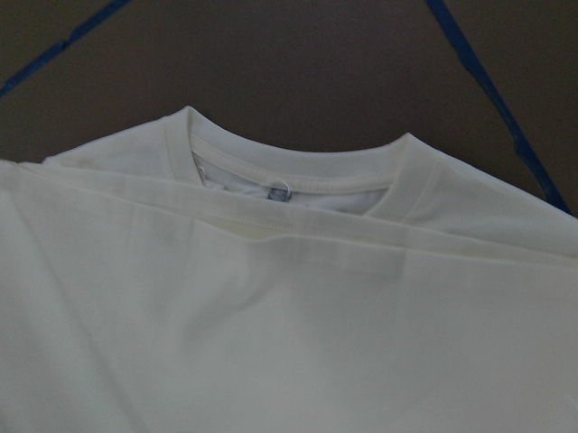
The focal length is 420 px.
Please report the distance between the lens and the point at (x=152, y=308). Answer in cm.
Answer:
32
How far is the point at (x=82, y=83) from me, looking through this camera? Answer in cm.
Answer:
35
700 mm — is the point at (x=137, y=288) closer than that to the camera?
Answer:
yes
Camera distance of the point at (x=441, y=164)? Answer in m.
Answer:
0.28
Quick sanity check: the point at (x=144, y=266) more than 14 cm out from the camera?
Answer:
yes
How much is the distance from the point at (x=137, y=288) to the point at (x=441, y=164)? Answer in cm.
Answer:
24
